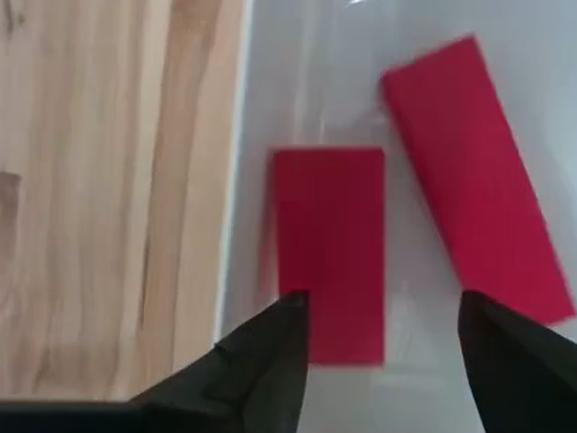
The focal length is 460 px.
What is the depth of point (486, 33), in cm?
14.5
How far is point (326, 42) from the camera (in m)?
0.145
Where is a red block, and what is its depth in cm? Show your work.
Pixel: (438, 91)
Edges: (431, 211), (525, 174)
Apparent size = sqrt((525 - 431)^2 + (211 - 174)^2) = 101 px
Physical size: about 2.9 cm
Depth = focal length * physical size / apparent size = 460 * 2.9 / 101 = 13.2 cm
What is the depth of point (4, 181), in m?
0.150
